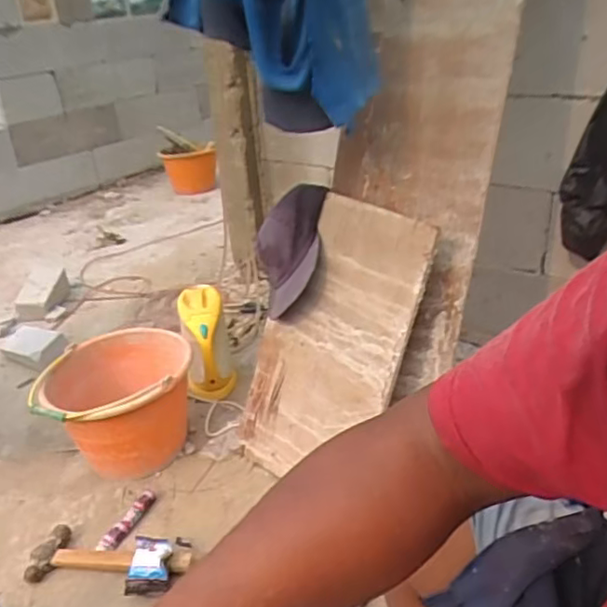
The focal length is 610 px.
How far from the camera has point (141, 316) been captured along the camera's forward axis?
1985 millimetres

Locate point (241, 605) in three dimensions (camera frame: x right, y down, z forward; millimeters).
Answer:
(-32, 154, 310)

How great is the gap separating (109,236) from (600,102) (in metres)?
2.150

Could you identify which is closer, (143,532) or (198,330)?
(143,532)

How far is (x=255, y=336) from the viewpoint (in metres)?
1.786

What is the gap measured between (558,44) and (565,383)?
104.3cm

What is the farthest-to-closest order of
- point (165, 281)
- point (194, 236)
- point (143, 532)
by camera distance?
point (194, 236), point (165, 281), point (143, 532)

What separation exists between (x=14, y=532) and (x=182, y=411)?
38.9cm

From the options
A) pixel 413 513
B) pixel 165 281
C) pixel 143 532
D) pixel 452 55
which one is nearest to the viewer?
pixel 413 513

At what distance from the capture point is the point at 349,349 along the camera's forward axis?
1109 mm

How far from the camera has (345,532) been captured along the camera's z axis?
34.0cm

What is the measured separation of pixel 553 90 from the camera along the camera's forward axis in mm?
1204

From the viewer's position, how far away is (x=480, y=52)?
989 millimetres

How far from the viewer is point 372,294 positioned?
107.3 cm

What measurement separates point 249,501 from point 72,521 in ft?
1.161

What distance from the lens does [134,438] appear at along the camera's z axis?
120.8 centimetres

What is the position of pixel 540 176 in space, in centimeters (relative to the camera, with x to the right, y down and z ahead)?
(51.9, -27.8, 132.6)

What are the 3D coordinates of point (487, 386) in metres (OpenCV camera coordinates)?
(0.102, 0.046, 0.337)

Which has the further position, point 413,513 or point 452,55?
point 452,55

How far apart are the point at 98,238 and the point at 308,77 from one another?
205.5 centimetres

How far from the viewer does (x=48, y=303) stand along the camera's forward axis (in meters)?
2.015

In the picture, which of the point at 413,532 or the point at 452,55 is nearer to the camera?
the point at 413,532

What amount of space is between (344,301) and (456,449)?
77.6 centimetres
